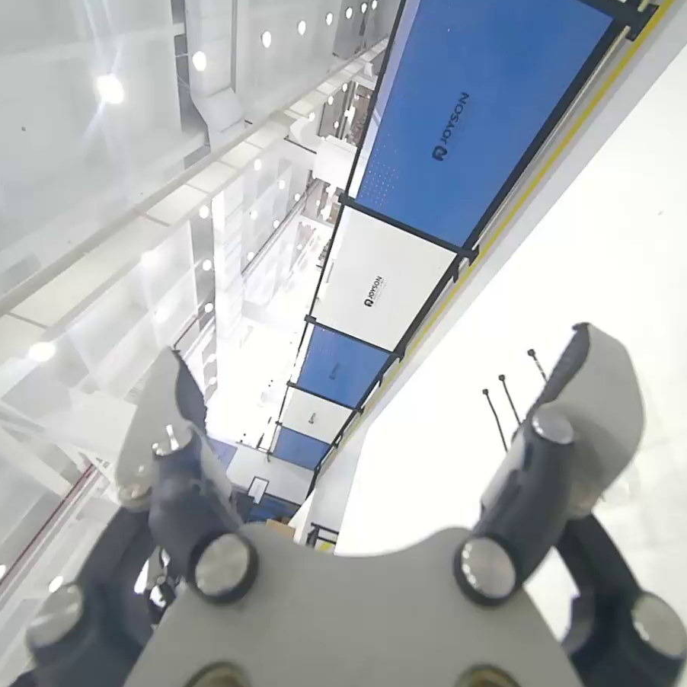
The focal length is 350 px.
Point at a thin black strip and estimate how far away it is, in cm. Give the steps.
Pixel: (347, 199)
Opposite edges: (339, 196), (470, 256)
Size in pixels = √((470 − 339)² + (256 − 196)²) = 144 px
True size ≈ 110.1 cm
Depth = focal length × true size ÷ size in pixels = 350 × 110.1 ÷ 144 = 267.6 cm
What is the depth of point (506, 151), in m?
2.189
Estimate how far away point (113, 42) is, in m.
5.081
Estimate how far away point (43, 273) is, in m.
5.773
